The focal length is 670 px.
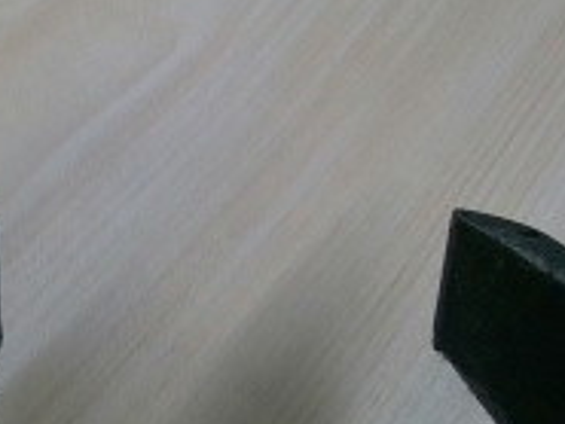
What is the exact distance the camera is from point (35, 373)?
0.389 feet

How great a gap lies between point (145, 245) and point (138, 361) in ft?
0.08

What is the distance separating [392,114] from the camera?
166mm

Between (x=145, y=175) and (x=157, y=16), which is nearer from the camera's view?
(x=145, y=175)

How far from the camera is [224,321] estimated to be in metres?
0.13

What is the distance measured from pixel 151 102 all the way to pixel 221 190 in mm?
27

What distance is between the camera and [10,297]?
0.12 meters

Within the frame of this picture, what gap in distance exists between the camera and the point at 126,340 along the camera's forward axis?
0.13 m

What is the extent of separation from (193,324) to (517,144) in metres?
0.09

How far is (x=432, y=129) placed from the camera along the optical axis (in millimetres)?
166

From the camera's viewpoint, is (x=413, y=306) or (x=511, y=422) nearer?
(x=511, y=422)

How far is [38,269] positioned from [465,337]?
8.0 centimetres

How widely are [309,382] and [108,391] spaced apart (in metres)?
0.04

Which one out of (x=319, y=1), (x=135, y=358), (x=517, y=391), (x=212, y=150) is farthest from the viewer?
(x=319, y=1)

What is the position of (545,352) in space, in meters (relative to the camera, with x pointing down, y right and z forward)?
(0.016, 0.030, 0.084)

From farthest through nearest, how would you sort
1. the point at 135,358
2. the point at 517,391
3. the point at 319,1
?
the point at 319,1, the point at 135,358, the point at 517,391

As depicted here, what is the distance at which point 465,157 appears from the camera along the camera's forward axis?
16.5 cm

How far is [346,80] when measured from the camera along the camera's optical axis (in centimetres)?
16.7

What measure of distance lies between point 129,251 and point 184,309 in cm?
1.7

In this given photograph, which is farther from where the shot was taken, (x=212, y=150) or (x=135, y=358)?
(x=212, y=150)

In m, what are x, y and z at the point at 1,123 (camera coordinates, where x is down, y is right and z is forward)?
(-0.020, -0.062, 0.139)

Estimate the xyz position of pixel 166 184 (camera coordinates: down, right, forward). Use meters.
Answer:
(-0.006, -0.025, 0.143)

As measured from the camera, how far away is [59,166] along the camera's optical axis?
5.45 inches
